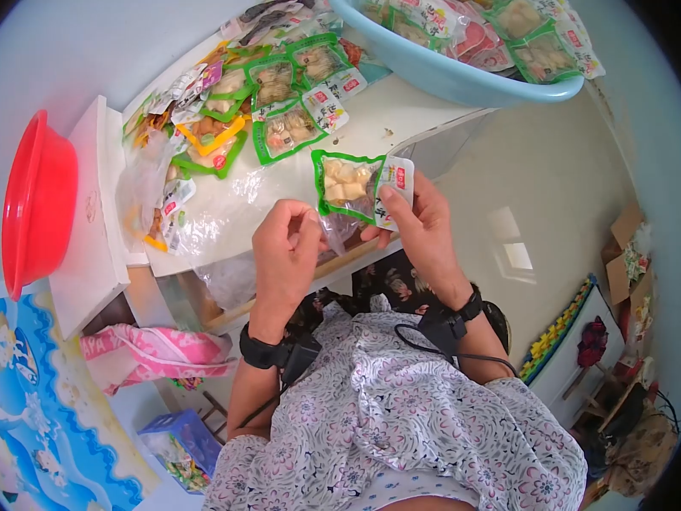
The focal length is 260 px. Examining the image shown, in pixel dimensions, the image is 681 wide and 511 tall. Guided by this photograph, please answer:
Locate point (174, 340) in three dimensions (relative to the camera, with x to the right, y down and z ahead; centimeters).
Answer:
(-24.8, 12.7, 32.3)

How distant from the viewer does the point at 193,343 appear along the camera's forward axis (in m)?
0.346

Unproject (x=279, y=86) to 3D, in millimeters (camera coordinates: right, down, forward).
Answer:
(-83, -242, 311)

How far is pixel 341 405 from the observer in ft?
0.813

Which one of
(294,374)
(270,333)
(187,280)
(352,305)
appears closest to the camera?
(270,333)

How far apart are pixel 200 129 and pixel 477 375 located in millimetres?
547

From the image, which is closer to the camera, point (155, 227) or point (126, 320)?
point (155, 227)

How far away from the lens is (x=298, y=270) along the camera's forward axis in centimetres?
26.5

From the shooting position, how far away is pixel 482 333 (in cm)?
29.0

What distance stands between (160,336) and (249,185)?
259 mm

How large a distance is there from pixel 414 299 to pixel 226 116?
43.4 centimetres

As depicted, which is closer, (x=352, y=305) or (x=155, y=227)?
(x=155, y=227)

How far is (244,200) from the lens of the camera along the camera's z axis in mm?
323

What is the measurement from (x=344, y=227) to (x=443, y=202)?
0.618ft

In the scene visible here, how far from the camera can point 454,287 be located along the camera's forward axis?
0.272m

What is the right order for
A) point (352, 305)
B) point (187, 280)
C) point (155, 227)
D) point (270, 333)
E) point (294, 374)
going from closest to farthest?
point (270, 333), point (294, 374), point (155, 227), point (187, 280), point (352, 305)

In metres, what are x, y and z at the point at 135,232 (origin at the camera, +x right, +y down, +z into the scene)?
(-0.349, -0.042, 0.348)

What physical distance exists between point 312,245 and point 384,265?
23.6 centimetres

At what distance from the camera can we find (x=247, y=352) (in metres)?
0.271

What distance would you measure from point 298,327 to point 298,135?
0.342 m

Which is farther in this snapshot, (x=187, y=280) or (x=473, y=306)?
(x=187, y=280)

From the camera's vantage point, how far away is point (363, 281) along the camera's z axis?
0.517 meters

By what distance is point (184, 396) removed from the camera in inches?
44.70
